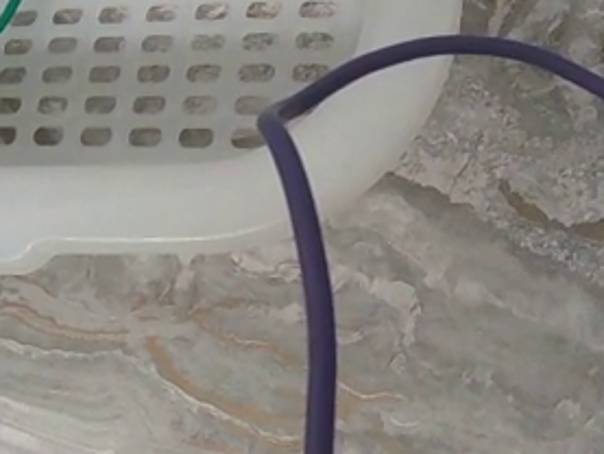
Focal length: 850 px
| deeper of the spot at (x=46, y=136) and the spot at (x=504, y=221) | spot at (x=46, y=136) |
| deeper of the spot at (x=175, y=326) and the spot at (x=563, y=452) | spot at (x=175, y=326) |
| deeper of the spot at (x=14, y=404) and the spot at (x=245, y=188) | spot at (x=14, y=404) |
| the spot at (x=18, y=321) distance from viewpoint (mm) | 249 |
